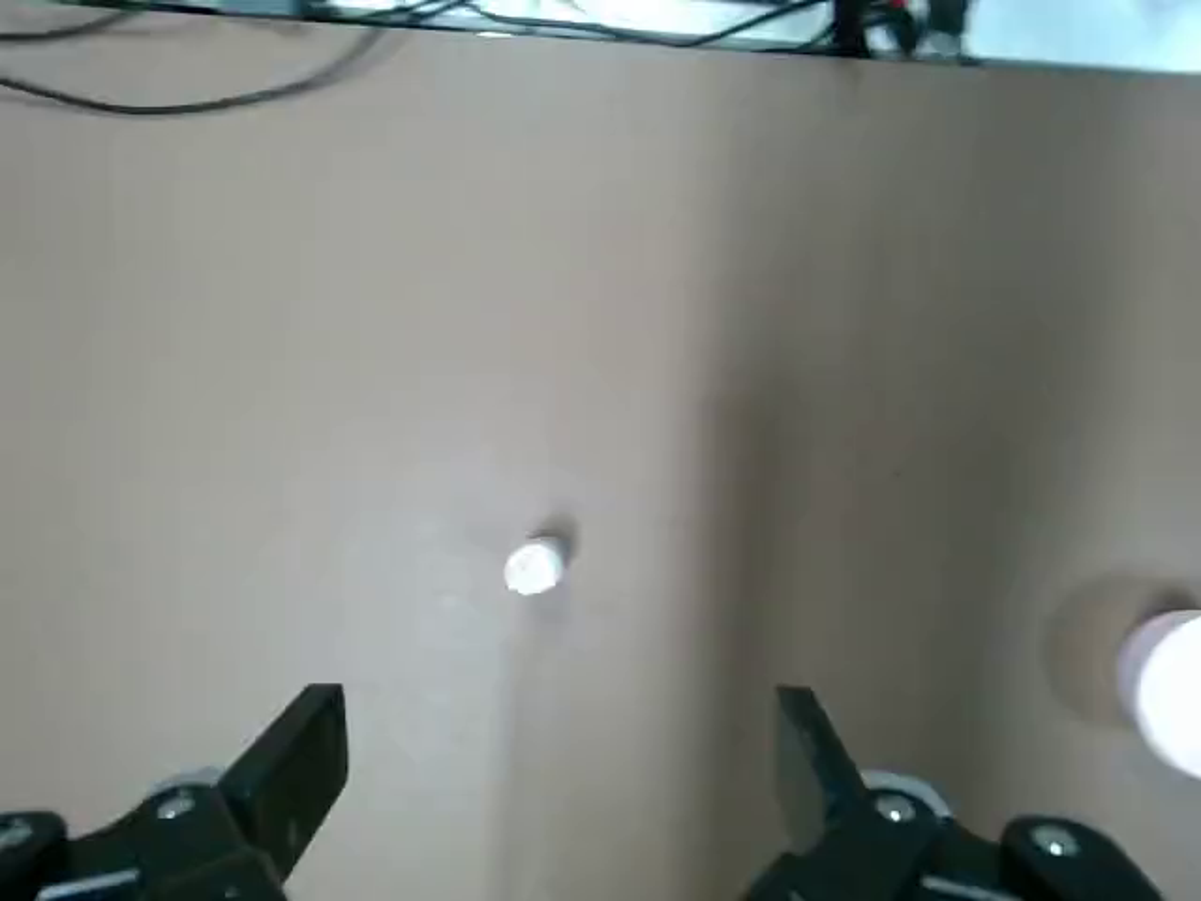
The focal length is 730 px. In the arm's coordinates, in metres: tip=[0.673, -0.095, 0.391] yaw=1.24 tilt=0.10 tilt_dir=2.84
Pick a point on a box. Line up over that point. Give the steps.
Box: pixel (535, 569)
Where the gripper would land: (603, 511)
Gap right in the picture ≈ -0.044 m
Gap up in the picture ≈ -0.034 m
Picture right, in the arm's axes = (cos(yaw), sin(yaw)) = (cos(1.24), sin(1.24)) = (0.325, 0.946)
Picture up, in the arm's axes = (-sin(yaw), cos(yaw)) = (-0.946, 0.325)
Move = gap right × picture right + gap up × picture up = -0.044 × (0.325, 0.946) + (-0.034) × (-0.946, 0.325) = (0.018, -0.053) m
Target = tip + move = (0.673, -0.095) + (0.018, -0.053) = (0.691, -0.148) m
Length of the move = √(0.018² + (-0.053)²) = 0.056 m
Lined up before the move (within 0.02 m)? 0.056 ≥ 0.02, so no
